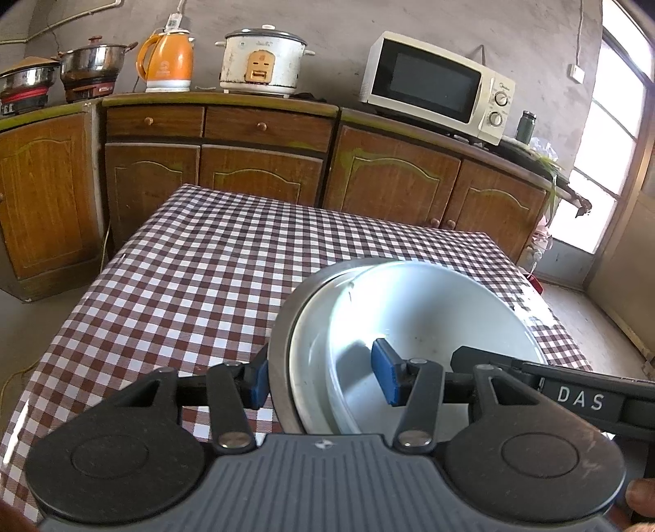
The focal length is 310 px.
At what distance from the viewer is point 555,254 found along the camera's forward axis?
1.692 meters

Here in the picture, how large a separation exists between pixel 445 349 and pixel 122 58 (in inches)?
53.65

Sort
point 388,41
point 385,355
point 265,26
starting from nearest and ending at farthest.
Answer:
1. point 385,355
2. point 388,41
3. point 265,26

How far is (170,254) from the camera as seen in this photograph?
45.8cm

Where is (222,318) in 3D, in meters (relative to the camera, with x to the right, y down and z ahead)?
(-0.135, 0.054, 0.380)

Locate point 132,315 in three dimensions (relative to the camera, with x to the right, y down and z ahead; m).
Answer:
(-0.250, 0.049, 0.333)

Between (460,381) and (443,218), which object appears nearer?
(460,381)

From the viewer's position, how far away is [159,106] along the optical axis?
0.696 metres

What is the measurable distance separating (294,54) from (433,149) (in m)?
0.530

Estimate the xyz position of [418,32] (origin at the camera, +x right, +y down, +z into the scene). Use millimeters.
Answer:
(394, -1036, 931)

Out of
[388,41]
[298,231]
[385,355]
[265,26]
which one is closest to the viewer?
[385,355]

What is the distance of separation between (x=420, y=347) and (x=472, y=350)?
3.1 centimetres

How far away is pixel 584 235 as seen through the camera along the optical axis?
5.362ft

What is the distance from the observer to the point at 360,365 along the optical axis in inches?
5.70

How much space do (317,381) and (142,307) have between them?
0.347 m

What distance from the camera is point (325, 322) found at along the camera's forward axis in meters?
0.114

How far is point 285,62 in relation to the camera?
764 millimetres

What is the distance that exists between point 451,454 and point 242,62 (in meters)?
1.009

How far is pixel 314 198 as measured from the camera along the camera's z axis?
2.935 ft

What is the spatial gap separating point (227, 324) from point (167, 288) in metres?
0.113

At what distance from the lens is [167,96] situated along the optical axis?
2.234 feet

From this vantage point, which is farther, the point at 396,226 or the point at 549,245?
the point at 549,245

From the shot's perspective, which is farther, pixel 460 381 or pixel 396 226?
pixel 396 226
